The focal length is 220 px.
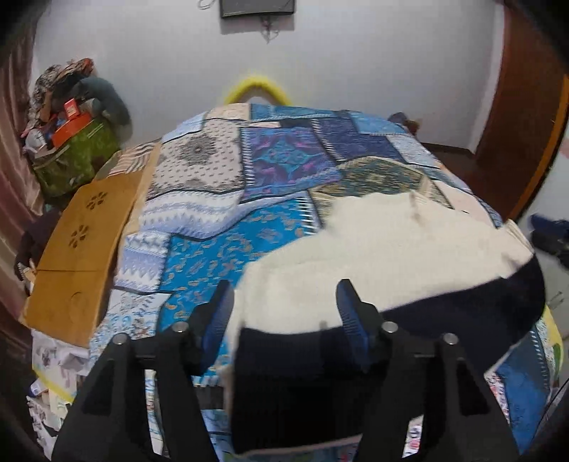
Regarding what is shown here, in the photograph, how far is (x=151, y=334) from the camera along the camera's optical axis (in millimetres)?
209

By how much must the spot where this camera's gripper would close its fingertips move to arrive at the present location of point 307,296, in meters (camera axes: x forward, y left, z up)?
(0.076, -0.022, -0.032)

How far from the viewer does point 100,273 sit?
31.4 cm

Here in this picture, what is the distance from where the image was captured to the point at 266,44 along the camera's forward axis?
0.92 metres

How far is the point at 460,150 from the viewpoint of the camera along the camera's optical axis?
5.373ft

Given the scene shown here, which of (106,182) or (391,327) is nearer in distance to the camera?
(391,327)

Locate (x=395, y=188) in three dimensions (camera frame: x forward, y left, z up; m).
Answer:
(0.314, -0.175, 0.065)

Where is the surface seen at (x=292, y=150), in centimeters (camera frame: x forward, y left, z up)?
(48.9, -1.6, 18.5)

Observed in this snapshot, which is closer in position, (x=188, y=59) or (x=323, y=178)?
(x=323, y=178)

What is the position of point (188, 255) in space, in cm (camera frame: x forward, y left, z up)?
(34.9, 16.8, -4.5)

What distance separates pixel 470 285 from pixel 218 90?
142.9 centimetres

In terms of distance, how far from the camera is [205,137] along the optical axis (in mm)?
497

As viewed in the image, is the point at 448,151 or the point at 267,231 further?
the point at 448,151

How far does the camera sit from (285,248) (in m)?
0.25

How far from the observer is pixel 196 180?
1.471 ft

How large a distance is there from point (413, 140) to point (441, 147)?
5.249 feet

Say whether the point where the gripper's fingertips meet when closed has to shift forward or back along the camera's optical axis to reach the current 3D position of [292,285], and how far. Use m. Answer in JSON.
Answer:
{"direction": "forward", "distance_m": 0.085}

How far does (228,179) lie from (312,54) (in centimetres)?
111.7

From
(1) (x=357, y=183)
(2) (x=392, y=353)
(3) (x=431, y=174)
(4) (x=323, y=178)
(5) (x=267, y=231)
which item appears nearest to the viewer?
(2) (x=392, y=353)

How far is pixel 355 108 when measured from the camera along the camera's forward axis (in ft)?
4.29

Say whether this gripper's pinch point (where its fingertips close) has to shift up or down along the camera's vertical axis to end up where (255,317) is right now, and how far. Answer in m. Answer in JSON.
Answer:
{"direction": "down", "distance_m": 0.050}

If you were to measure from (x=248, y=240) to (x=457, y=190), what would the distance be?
399 mm

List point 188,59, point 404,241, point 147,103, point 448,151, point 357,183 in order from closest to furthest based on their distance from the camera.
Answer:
point 404,241 < point 357,183 < point 188,59 < point 147,103 < point 448,151

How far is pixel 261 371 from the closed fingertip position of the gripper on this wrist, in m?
0.08

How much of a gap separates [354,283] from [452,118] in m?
2.14

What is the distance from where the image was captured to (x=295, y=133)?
0.54m

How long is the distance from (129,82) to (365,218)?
1542 millimetres
